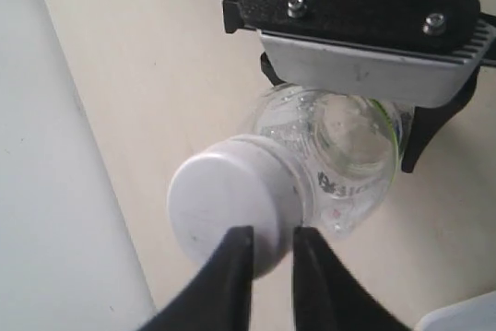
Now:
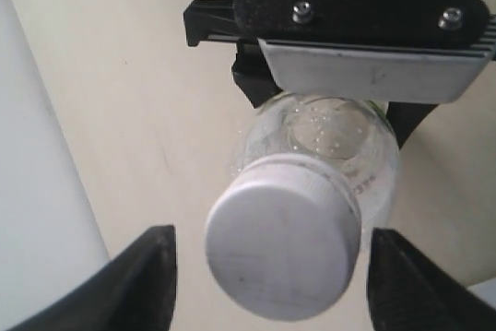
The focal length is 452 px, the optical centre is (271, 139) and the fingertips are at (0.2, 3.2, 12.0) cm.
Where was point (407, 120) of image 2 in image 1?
[429, 124]
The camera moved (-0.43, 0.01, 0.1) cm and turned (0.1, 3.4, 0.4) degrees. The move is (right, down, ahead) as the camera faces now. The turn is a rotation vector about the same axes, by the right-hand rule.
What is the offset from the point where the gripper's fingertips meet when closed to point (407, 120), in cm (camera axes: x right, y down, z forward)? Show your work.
Match in image 1: (429, 124)
Lens distortion: small
Corrected for the turn = (429, 124) rotated by (-0.1, -3.4, -0.4) degrees = (399, 124)
Parallax in x = 399 - 407 = -8 px, too small to triangulate
Depth ~ 20.1 cm
Right of the camera = (x - centre x) * depth / focal length = (407 - 271) * 20.1 / 452 = 6.0 cm
Down from the camera = (y - centre y) * depth / focal length = (120 - 139) * 20.1 / 452 = -0.8 cm
Offset = (right, down, depth) - fingertips = (6.0, -0.8, 20.1) - (0.2, 3.2, 12.0) = (5.8, -4.0, 8.1) cm
If I closed now, would that point be between the fingertips? no
